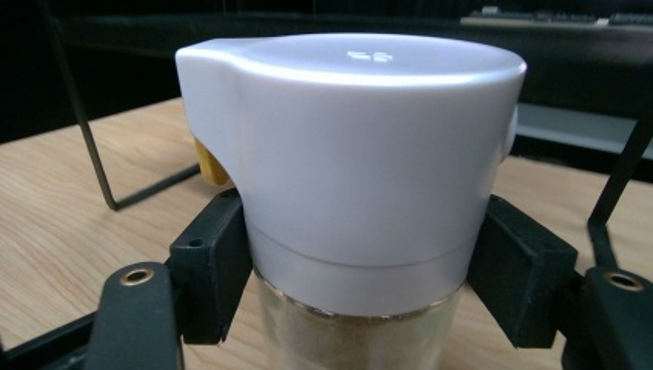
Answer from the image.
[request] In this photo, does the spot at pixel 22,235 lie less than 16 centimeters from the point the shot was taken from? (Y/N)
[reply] N
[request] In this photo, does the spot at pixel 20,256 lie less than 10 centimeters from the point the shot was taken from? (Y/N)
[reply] N
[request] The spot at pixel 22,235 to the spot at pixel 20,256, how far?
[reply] Taking depth into account, the spot at pixel 22,235 and the spot at pixel 20,256 are 0.031 meters apart.
